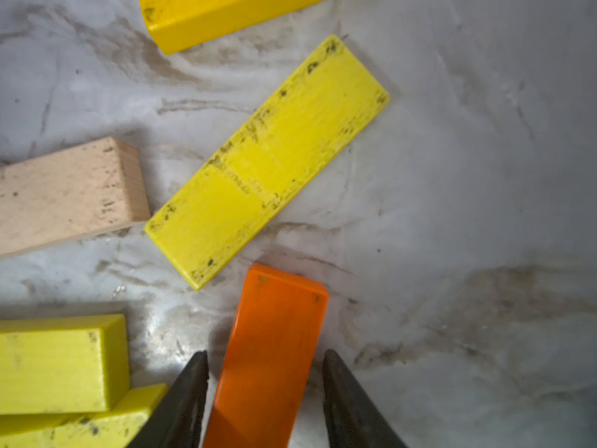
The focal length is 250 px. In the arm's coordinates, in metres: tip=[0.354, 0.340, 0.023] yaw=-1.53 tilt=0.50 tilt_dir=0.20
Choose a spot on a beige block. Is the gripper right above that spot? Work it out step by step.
Beige block: at (29, 202)
Spot straight below the gripper: (267, 365)
Offset right in the picture ≈ -0.085 m
Offset up in the picture ≈ 0.057 m
Picture right, in the arm's axes = (cos(yaw), sin(yaw)) = (cos(-1.53), sin(-1.53)) = (0.041, -0.999)
Picture up, in the arm's axes = (-sin(yaw), cos(yaw)) = (0.999, 0.041)
Move = offset right × picture right + offset up × picture up = -0.085 × (0.041, -0.999) + 0.057 × (0.999, 0.041) = (0.053, 0.087) m
Goal = tip + move = (0.354, 0.340) + (0.053, 0.087) = (0.407, 0.427) m
Length of the move = √(0.053² + 0.087²) = 0.102 m
Lined up (within 0.02 m)? 0.102 ≥ 0.02, so no
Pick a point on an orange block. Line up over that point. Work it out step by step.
Orange block: at (277, 310)
Spot straight below the gripper: (267, 365)
Offset right in the picture ≈ 0.004 m
Offset up in the picture ≈ 0.023 m
Picture right, in the arm's axes = (cos(yaw), sin(yaw)) = (cos(-1.53), sin(-1.53)) = (0.041, -0.999)
Picture up, in the arm's axes = (-sin(yaw), cos(yaw)) = (0.999, 0.041)
Move = offset right × picture right + offset up × picture up = 0.004 × (0.041, -0.999) + 0.023 × (0.999, 0.041) = (0.023, -0.003) m
Goal = tip + move = (0.354, 0.340) + (0.023, -0.003) = (0.377, 0.337) m
Length of the move = √(0.023² + (-0.003)²) = 0.023 m
Lined up already (within 0.02 m)? 0.023 ≥ 0.02, so no
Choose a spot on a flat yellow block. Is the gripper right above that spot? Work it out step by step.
Flat yellow block: at (265, 162)
Spot straight below the gripper: (267, 365)
Offset right in the picture ≈ 0.000 m
Offset up in the picture ≈ 0.069 m
Picture right, in the arm's axes = (cos(yaw), sin(yaw)) = (cos(-1.53), sin(-1.53)) = (0.041, -0.999)
Picture up, in the arm's axes = (-sin(yaw), cos(yaw)) = (0.999, 0.041)
Move = offset right × picture right + offset up × picture up = 0.000 × (0.041, -0.999) + 0.069 × (0.999, 0.041) = (0.069, 0.003) m
Goal = tip + move = (0.354, 0.340) + (0.069, 0.003) = (0.423, 0.343) m
Length of the move = √(0.069² + 0.003²) = 0.069 m
Lined up (within 0.02 m)? 0.069 ≥ 0.02, so no
